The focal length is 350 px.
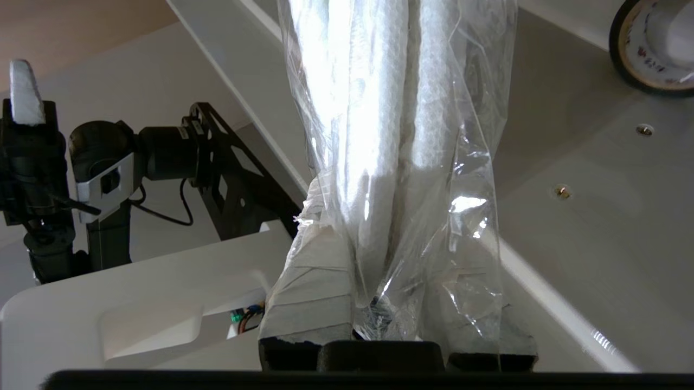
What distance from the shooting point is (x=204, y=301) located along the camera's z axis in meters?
0.33

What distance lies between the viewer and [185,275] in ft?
1.11

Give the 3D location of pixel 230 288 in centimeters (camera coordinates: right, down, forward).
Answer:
(-11.6, 9.0, 34.0)

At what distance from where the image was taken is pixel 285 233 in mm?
389

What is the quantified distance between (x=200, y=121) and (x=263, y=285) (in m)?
0.33

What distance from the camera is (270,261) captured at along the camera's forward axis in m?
0.36

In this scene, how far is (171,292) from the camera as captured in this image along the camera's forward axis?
32.5 centimetres

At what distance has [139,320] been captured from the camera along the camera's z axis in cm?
31.3

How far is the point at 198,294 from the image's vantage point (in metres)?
0.33

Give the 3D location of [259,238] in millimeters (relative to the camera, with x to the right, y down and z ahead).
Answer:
(-98, 46, 380)

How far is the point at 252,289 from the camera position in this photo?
34.4 cm

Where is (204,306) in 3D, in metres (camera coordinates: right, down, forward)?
(-0.140, 0.106, 0.334)

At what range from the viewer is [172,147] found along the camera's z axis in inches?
20.20
